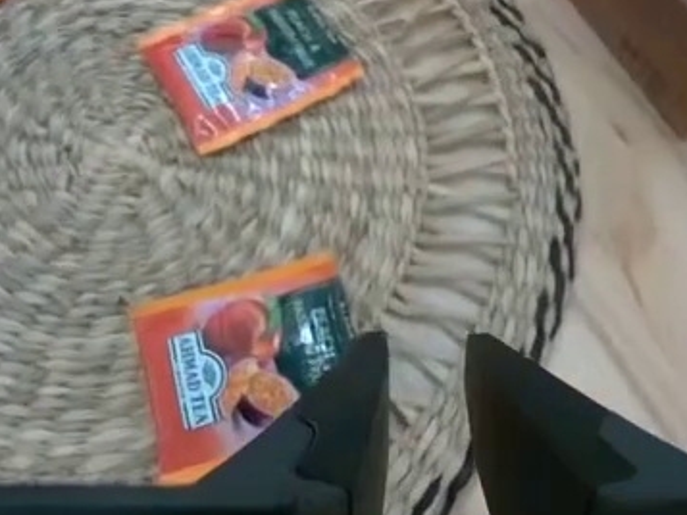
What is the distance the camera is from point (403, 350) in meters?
0.221

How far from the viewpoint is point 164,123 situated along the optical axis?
258 mm

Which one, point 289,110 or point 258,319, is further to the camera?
point 289,110

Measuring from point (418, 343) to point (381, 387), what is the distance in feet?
0.461

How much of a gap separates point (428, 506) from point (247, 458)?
0.506 feet

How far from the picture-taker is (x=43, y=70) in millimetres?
271

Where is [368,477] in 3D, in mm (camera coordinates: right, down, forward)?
(3, 25, 71)

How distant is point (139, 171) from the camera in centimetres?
25.0

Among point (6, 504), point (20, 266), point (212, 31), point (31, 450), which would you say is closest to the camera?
point (6, 504)

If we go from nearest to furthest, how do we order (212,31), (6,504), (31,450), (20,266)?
1. (6,504)
2. (31,450)
3. (20,266)
4. (212,31)

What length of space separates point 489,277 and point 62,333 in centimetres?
15.6

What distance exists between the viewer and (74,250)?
0.239 metres

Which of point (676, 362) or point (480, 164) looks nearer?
point (676, 362)

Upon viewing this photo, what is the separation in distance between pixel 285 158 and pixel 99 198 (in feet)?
0.243

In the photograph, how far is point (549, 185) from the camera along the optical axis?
0.244 metres

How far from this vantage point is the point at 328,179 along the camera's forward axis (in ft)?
0.809

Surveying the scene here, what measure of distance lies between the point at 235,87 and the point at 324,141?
1.73 inches

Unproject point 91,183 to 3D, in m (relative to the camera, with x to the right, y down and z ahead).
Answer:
(-0.099, -0.029, 0.249)

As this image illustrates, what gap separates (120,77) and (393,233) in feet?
0.446

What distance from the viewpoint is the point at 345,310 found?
8.76 inches

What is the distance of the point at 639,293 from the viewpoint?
0.754ft

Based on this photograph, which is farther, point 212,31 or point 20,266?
point 212,31

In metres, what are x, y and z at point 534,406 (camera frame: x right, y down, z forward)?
(0.023, 0.018, 0.076)
